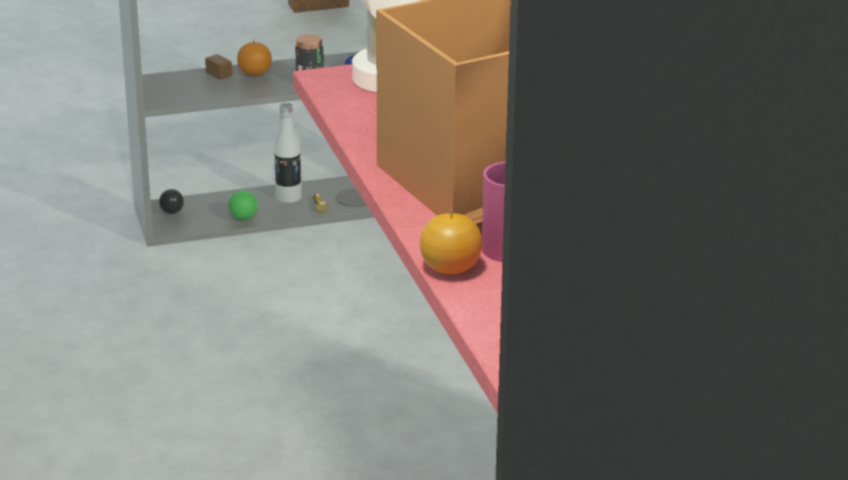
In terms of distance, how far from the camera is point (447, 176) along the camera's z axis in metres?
2.338

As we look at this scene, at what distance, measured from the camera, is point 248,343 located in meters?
3.862

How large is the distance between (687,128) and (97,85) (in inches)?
129.23

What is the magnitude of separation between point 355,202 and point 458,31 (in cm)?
190.8

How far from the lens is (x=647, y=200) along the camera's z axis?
192.4cm

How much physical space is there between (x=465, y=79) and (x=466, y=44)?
0.232m

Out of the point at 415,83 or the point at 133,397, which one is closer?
the point at 415,83

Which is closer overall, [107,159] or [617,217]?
[617,217]

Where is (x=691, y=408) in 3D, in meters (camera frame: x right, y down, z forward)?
(0.291, 0.183, 2.071)

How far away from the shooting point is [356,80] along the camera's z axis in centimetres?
272.5

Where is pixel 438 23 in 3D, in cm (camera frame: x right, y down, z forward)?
(1.9, -27.9, 245.5)

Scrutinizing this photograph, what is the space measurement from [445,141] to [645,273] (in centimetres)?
43.7

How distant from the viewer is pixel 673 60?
73.06 inches

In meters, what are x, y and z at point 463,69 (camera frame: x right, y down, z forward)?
(0.047, -0.203, 2.262)

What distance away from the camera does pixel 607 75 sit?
1.840m

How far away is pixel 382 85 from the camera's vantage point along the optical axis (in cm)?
244.0

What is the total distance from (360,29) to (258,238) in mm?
1233

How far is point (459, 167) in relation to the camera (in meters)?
2.323

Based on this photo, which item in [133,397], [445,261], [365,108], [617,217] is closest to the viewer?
[617,217]

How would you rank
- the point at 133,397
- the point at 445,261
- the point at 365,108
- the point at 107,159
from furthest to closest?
the point at 107,159, the point at 133,397, the point at 365,108, the point at 445,261

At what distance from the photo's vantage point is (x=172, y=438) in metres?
3.565

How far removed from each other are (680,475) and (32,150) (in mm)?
2847

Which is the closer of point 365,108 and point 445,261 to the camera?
point 445,261
